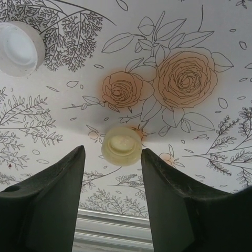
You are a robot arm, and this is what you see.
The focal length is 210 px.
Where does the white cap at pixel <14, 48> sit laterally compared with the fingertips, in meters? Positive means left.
+0.061
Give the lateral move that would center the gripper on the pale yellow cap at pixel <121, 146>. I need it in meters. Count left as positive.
-0.007
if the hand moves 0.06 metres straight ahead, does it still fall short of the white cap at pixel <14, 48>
no
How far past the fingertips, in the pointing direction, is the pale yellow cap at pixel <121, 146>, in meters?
0.008
